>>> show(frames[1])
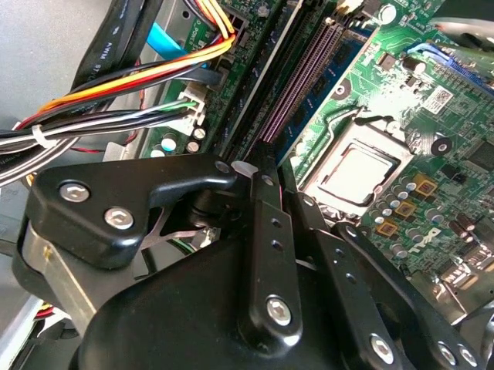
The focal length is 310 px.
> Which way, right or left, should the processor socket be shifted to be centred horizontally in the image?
left
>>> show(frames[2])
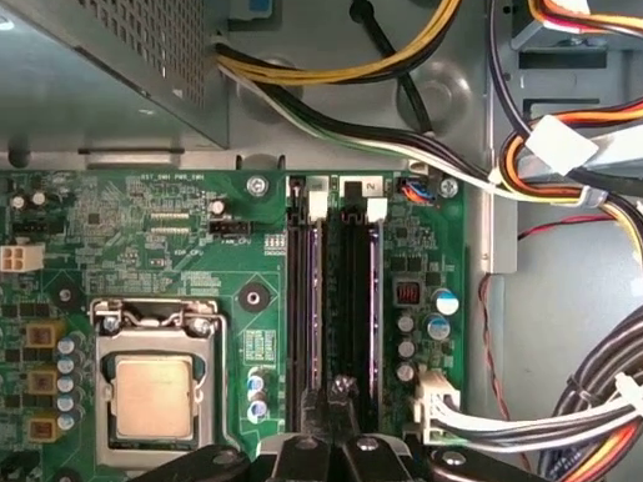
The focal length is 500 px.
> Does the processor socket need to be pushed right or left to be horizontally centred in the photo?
right
